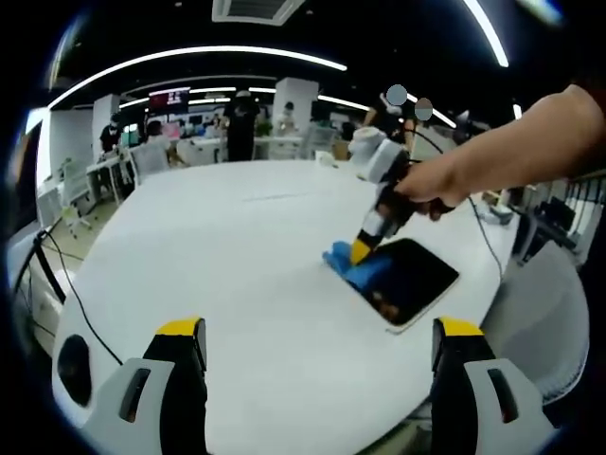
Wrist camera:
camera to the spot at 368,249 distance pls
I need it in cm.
Close to 27.6 cm.
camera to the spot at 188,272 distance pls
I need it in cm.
Close to 27.1 cm.
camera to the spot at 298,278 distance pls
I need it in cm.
Close to 29.7 cm.
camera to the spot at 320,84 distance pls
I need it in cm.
Close to 445.6 cm.
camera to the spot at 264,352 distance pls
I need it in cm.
Close to 18.4 cm.
